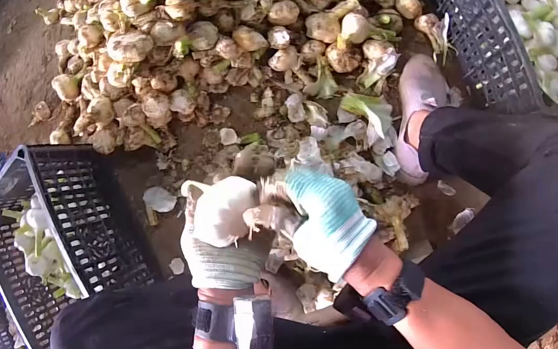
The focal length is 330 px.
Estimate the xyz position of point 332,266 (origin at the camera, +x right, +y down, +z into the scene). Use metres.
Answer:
(0.044, 0.074, 0.255)

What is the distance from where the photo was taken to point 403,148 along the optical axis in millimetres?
519

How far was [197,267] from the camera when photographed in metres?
0.305

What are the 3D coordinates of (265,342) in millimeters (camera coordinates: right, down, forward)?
(-11, 145, 256)

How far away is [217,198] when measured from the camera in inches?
11.14

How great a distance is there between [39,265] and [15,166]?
0.233m

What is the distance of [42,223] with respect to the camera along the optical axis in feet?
1.780

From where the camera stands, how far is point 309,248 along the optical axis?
0.263 meters

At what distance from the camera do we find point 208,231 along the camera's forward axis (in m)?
0.283

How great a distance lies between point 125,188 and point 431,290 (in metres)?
0.656

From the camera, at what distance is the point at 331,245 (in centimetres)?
25.3

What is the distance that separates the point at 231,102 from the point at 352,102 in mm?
235

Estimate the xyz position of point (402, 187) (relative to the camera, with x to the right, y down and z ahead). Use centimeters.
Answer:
(23.6, 1.8, 59.2)

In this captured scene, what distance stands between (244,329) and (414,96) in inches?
18.03

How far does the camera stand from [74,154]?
56.4cm

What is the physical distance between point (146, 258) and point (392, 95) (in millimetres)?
604

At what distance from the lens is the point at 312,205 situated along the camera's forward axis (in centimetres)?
25.9
